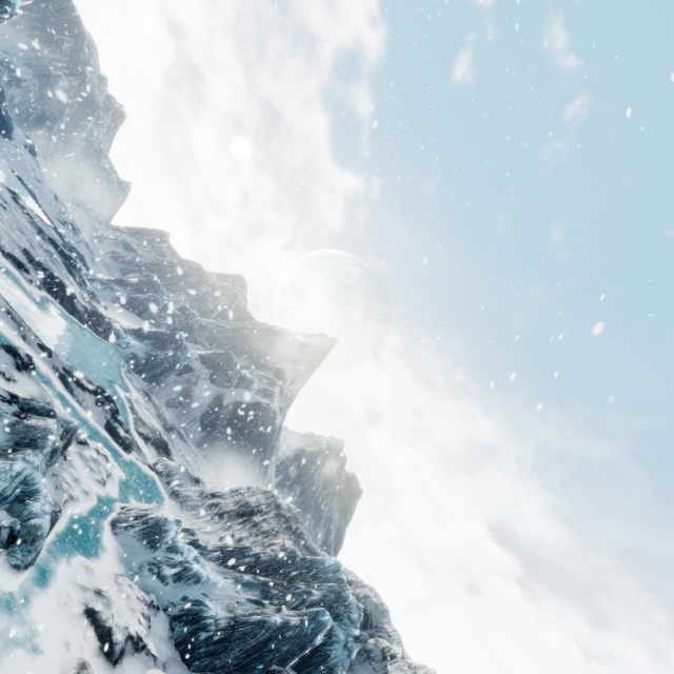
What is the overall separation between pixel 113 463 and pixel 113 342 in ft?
73.0

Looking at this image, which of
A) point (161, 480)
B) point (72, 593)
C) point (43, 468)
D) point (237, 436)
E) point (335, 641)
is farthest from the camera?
point (237, 436)

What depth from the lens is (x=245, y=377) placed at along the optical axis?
50.0 m

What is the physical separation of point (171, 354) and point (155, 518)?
29.6 m

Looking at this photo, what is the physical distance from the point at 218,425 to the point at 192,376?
23.0 feet

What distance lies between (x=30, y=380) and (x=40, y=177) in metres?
64.3

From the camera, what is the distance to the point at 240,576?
13.5m

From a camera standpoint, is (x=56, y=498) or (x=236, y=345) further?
(x=236, y=345)

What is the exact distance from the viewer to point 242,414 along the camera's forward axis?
146 feet

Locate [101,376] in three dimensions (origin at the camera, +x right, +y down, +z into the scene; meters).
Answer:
(-16.16, 2.71, 23.14)

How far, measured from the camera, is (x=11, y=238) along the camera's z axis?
884 inches

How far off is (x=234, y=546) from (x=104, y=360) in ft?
66.5

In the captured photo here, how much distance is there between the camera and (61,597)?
7547 millimetres

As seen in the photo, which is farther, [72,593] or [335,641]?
[335,641]

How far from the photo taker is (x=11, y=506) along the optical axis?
24.1 ft

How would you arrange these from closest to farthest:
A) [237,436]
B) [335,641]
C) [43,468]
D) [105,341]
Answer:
[43,468] → [335,641] → [105,341] → [237,436]

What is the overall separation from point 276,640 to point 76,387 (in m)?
13.6

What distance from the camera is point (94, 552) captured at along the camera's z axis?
10086mm

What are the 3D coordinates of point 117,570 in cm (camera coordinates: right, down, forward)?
(-658, 699, 1009)

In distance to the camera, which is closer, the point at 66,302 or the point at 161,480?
the point at 161,480

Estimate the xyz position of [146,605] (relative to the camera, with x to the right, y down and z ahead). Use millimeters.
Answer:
(-5500, 7754, 9750)

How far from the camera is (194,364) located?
43.8 m

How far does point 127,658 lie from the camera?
319 inches
